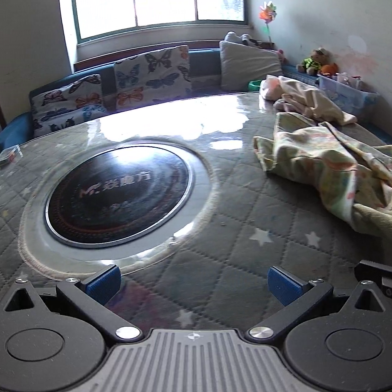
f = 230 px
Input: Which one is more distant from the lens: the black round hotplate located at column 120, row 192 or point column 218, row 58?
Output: Point column 218, row 58.
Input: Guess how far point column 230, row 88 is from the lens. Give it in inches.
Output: 69.7in.
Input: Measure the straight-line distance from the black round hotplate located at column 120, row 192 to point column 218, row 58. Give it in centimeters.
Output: 188.6cm.
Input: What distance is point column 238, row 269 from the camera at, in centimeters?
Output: 20.5cm.
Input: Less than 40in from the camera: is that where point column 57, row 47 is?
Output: No.
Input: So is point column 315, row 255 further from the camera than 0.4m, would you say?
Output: No.
